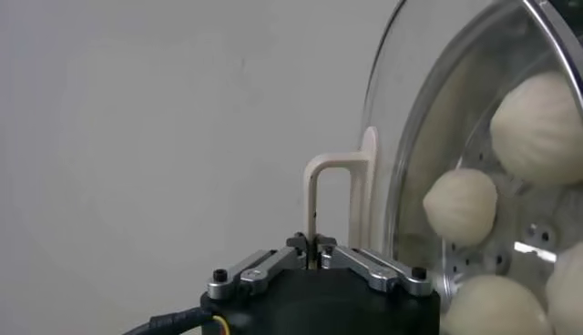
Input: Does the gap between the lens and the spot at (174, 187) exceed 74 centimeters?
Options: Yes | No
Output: No
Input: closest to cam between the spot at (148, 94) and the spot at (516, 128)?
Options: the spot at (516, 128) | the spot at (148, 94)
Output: the spot at (516, 128)
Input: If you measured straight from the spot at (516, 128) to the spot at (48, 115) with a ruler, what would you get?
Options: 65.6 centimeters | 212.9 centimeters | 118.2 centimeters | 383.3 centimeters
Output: 65.6 centimeters
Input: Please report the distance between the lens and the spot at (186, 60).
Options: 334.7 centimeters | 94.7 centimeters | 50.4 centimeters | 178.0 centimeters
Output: 50.4 centimeters
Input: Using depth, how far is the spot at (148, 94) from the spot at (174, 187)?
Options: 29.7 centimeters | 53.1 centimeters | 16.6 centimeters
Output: 16.6 centimeters
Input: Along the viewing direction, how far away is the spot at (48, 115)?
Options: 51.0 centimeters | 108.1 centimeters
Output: 51.0 centimeters
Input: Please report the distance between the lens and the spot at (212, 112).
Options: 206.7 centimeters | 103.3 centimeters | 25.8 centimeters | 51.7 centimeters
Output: 51.7 centimeters
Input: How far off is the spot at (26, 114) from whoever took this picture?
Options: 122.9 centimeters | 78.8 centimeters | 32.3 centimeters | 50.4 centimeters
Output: 50.4 centimeters
